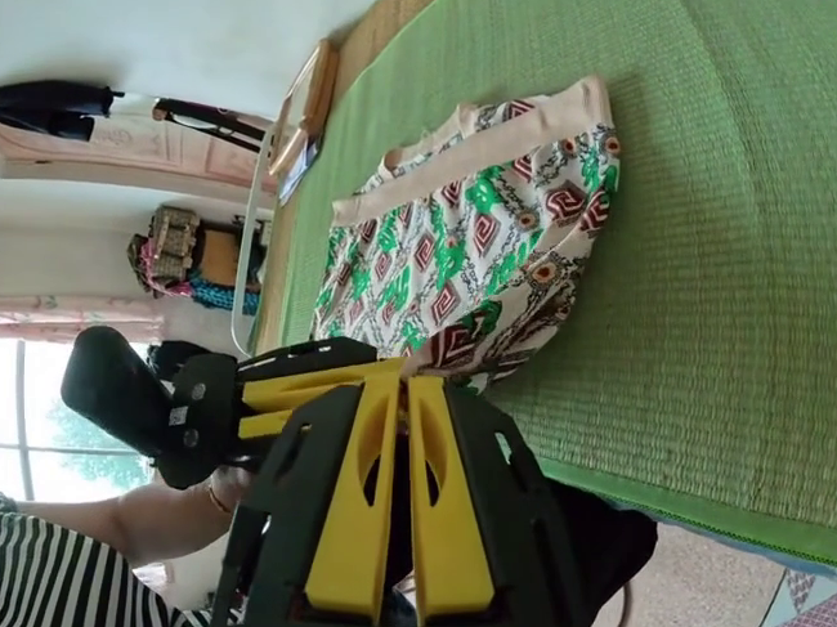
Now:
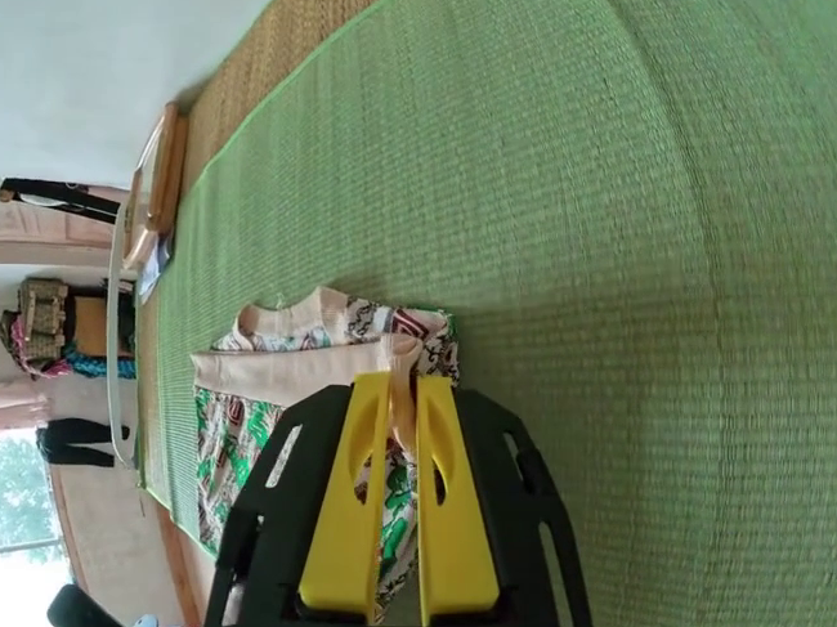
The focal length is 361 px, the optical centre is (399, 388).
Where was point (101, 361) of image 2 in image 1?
[225, 290]
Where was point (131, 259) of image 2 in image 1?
[277, 164]
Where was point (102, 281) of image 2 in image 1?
[235, 218]
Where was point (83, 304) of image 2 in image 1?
[212, 237]
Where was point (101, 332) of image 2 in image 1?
[229, 264]
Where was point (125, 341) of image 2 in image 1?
[253, 274]
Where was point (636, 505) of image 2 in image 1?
[684, 151]
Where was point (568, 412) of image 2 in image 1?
[627, 113]
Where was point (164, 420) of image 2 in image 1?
[287, 292]
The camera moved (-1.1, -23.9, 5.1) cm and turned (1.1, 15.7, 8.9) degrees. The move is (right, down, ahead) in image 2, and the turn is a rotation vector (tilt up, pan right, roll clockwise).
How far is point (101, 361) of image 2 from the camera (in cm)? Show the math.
Same point in image 1: (225, 290)
Lens distortion: too large to triangulate
Depth ≈ 191.4 cm
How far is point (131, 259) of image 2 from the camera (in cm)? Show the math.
Same point in image 1: (277, 164)
Lens distortion: too large to triangulate
Depth ≈ 73.1 cm
